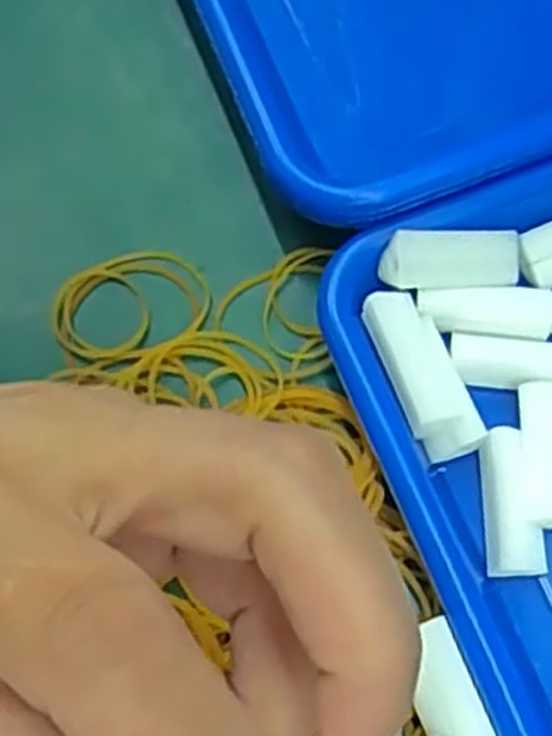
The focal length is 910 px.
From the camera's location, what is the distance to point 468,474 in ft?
0.962

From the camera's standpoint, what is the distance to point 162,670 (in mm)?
102

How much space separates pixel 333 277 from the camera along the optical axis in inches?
11.71

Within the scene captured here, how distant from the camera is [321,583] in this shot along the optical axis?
11.7 centimetres

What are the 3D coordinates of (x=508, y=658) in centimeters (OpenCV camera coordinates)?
(7.1, 8.9, 27.1)

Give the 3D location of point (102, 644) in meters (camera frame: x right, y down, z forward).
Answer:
(-0.019, 0.031, 0.103)

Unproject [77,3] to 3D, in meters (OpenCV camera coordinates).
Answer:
(-0.079, -0.146, 0.383)

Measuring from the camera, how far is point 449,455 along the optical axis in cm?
28.7

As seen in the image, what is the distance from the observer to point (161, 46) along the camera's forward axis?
1.229ft

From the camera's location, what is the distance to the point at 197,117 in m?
0.363

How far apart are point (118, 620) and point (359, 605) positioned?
3.1 cm

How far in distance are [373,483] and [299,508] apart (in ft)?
0.553

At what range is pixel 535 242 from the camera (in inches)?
11.97

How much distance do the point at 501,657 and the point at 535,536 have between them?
0.126 feet

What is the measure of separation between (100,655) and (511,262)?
0.766 feet

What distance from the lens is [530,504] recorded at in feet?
0.895
